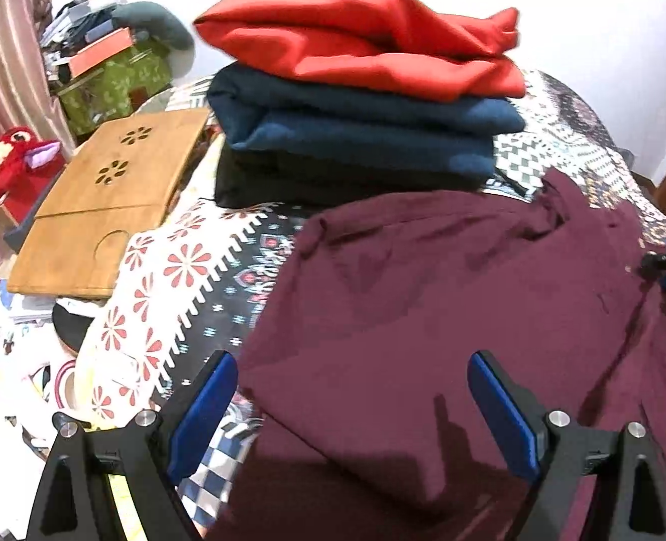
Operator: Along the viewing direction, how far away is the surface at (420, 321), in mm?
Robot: About 172 millimeters.
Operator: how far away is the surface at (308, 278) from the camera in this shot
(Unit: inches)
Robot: About 7.8 inches.
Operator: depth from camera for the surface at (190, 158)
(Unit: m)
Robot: Close to 0.532 meters.
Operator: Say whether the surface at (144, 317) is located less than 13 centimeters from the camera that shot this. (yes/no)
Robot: No
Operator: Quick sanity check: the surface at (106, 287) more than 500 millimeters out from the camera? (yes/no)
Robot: No
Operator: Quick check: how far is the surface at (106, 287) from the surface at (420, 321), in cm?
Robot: The distance is about 39.8 centimeters.
